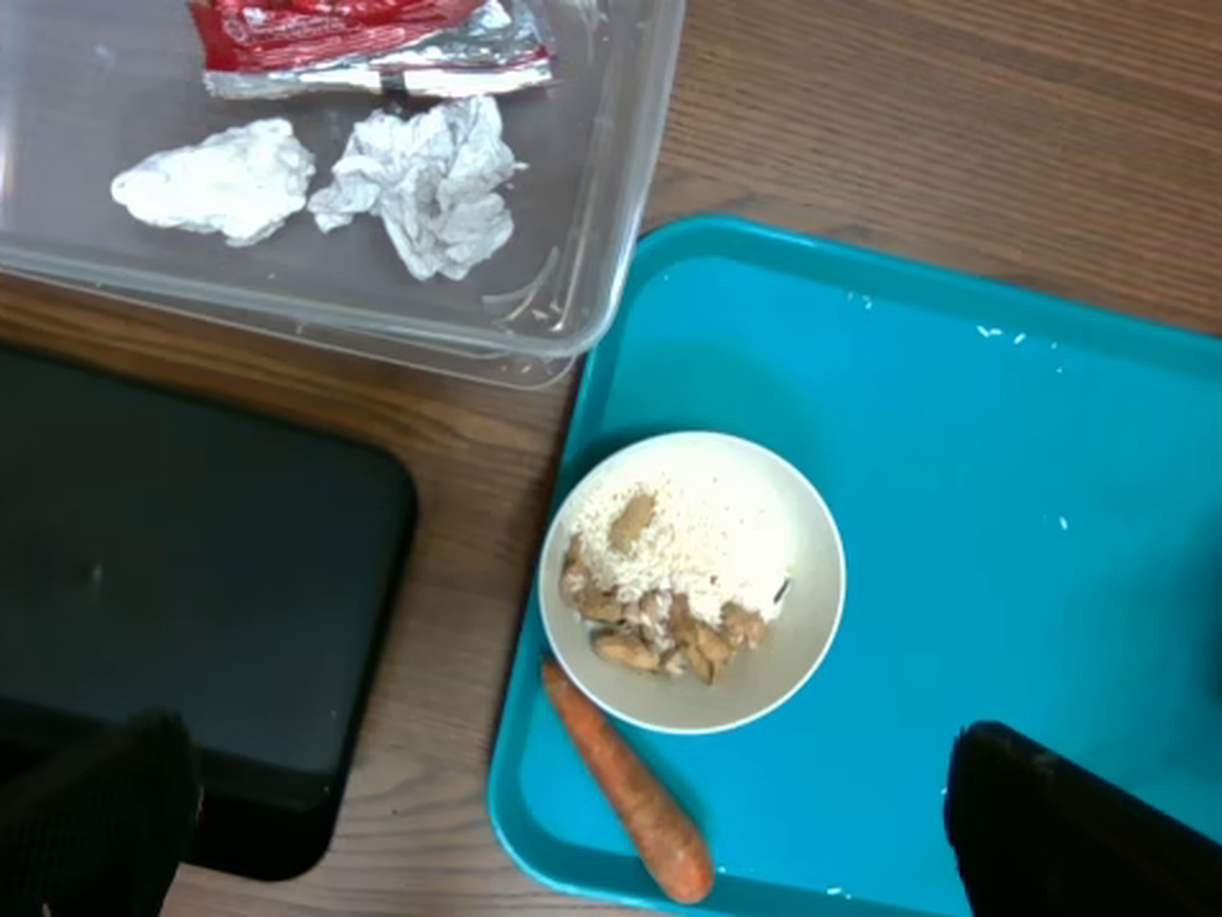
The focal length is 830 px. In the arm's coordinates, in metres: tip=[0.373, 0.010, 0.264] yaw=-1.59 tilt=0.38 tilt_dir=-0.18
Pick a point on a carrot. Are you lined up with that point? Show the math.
Carrot: pixel (665, 836)
Going straight down, the gripper lands at: (534, 488)
Gap right in the picture ≈ 0.057 m
Gap up in the picture ≈ -0.146 m
Picture right, in the arm's axes = (cos(yaw), sin(yaw)) = (cos(-1.59), sin(-1.59)) = (-0.019, -1.000)
Picture up, in the arm's axes = (-sin(yaw), cos(yaw)) = (1.000, -0.019)
Move = gap right × picture right + gap up × picture up = 0.057 × (-0.019, -1.000) + (-0.146) × (1.000, -0.019) = (-0.147, -0.054) m
Target = tip + move = (0.373, 0.010) + (-0.147, -0.054) = (0.226, -0.044) m
Length of the move = √((-0.147)² + (-0.054)²) = 0.157 m
Lined up (within 0.02 m)? 0.157 ≥ 0.02, so no
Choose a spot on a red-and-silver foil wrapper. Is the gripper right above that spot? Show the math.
Red-and-silver foil wrapper: pixel (439, 49)
Going straight down, the gripper lands at: (534, 488)
Gap right in the picture ≈ -0.036 m
Gap up in the picture ≈ 0.167 m
Picture right, in the arm's axes = (cos(yaw), sin(yaw)) = (cos(-1.59), sin(-1.59)) = (-0.019, -1.000)
Picture up, in the arm's axes = (-sin(yaw), cos(yaw)) = (1.000, -0.019)
Move = gap right × picture right + gap up × picture up = -0.036 × (-0.019, -1.000) + 0.167 × (1.000, -0.019) = (0.168, 0.033) m
Target = tip + move = (0.373, 0.010) + (0.168, 0.033) = (0.541, 0.043) m
Length of the move = √(0.168² + 0.033²) = 0.171 m
Lined up (within 0.02 m)? 0.171 ≥ 0.02, so no
